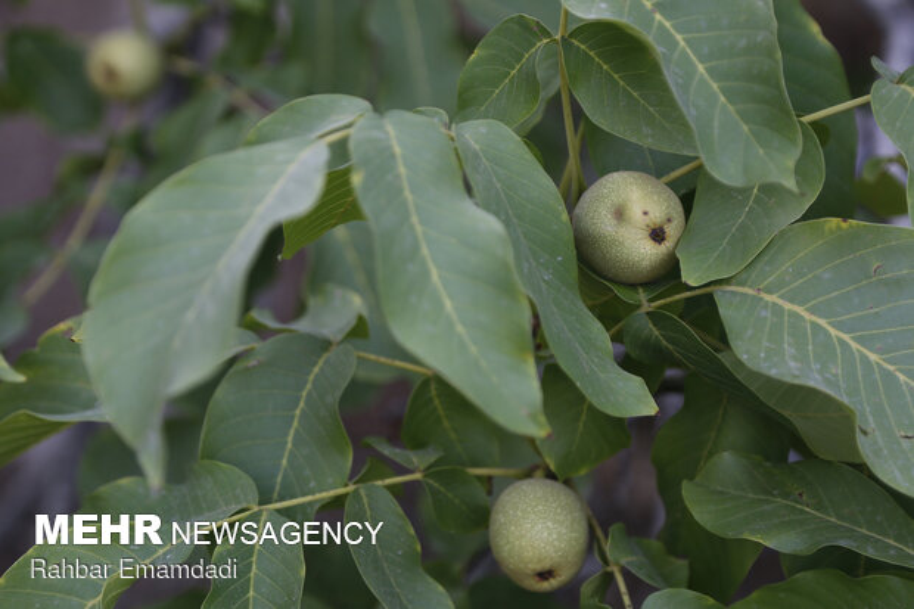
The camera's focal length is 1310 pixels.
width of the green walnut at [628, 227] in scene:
4 centimeters.
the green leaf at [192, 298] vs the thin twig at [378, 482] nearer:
The green leaf.
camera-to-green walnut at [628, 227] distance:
49 centimeters.
